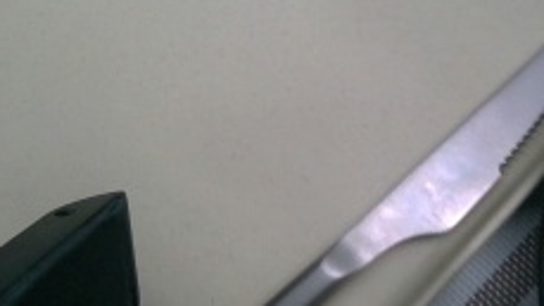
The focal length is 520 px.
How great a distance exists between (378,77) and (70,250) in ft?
0.414

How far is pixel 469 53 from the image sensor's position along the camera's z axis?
0.172 meters

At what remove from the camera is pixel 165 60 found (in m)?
0.193

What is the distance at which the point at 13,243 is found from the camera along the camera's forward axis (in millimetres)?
78

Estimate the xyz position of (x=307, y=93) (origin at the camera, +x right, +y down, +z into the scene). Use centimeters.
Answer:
(1.3, -2.0, 17.9)

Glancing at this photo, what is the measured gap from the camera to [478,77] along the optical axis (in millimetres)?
169

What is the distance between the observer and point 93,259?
0.267ft

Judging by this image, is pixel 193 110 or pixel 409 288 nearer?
pixel 409 288

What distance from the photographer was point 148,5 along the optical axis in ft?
0.666

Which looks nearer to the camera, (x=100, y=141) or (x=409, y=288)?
(x=409, y=288)

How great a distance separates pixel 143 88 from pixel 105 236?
11.3 centimetres

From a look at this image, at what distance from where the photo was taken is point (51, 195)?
18.4cm

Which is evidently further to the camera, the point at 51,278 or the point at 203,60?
the point at 203,60

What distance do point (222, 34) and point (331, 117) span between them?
5.2 cm

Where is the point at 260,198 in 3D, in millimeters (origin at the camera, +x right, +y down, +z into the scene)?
(-3, 15, 171)

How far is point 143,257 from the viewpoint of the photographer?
0.172 meters

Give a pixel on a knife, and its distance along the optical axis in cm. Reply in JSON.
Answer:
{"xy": [433, 198], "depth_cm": 15.6}

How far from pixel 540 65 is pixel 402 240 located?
7.6 centimetres
